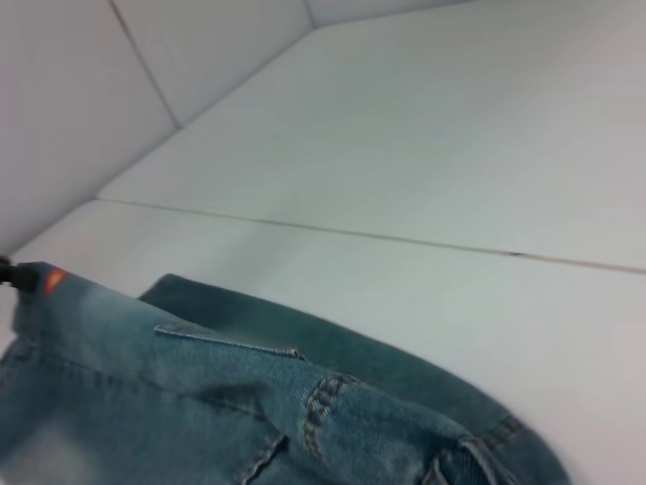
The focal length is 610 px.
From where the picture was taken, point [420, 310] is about 19 inches away.
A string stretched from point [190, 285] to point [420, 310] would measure 11 inches.
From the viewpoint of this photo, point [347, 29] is 47 inches away.
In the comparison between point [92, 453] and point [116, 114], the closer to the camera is point [92, 453].
